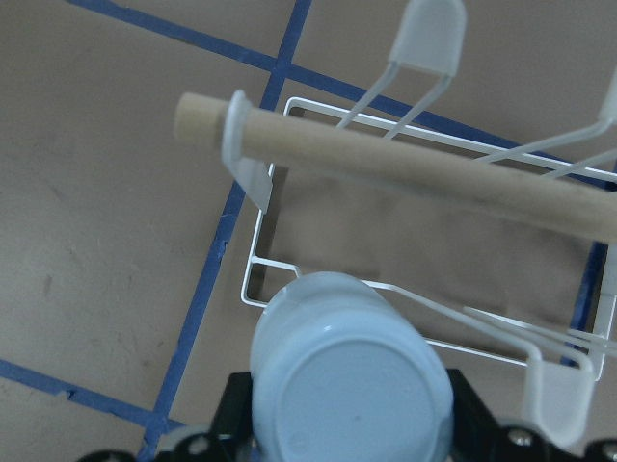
Point (114, 349) is how far from the camera? Don't use digits. Answer: twenty-eight centimetres
Point (542, 211) is how far from point (114, 296)? Don't use digits. Answer: twenty-five centimetres
Not the pixel distance, the real one: how far is point (330, 409) from point (589, 22)? Don't use digits. Answer: thirty-two centimetres
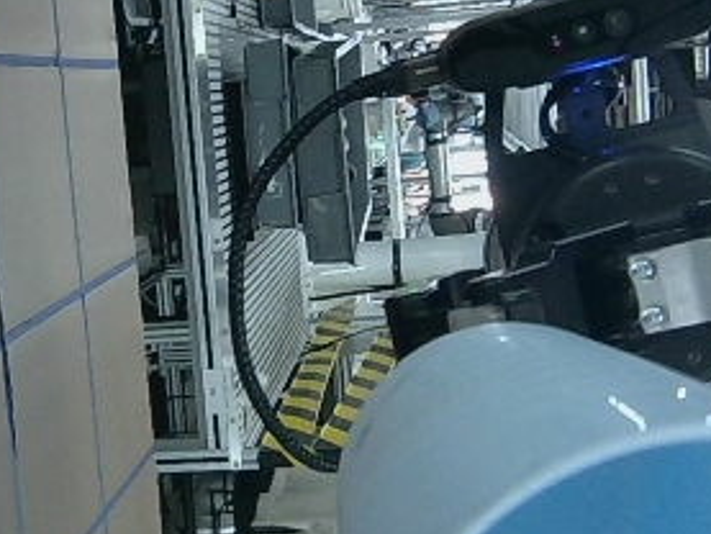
Point (599, 468) is how far from the camera? Don't use digits. Answer: twenty-one centimetres
Point (14, 430) is how far from point (630, 91)? Don't use digits. Answer: seventy-seven centimetres
Not the pixel distance, the real one: how far is point (678, 237) from point (537, 57)? Don't use digits. Answer: eight centimetres
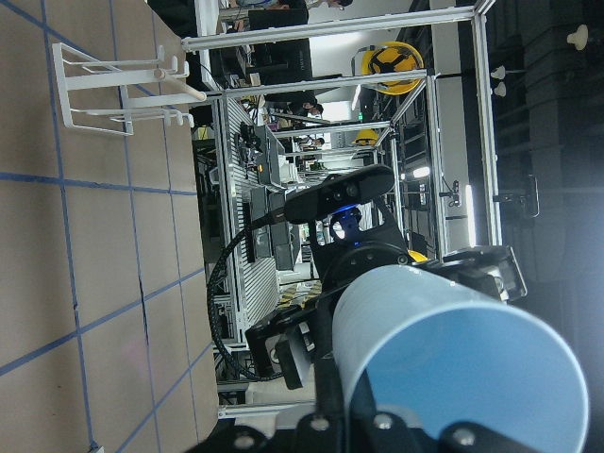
Point (125, 171) is how far from the camera? Don't use digits. Answer: ninety-one centimetres
Point (125, 171) is how far from point (3, 184)? Don't use digits. Answer: thirty-five centimetres
Not the pixel distance, the real one: how far is point (173, 400) from point (10, 226)? Don't use digits. Answer: sixty-five centimetres
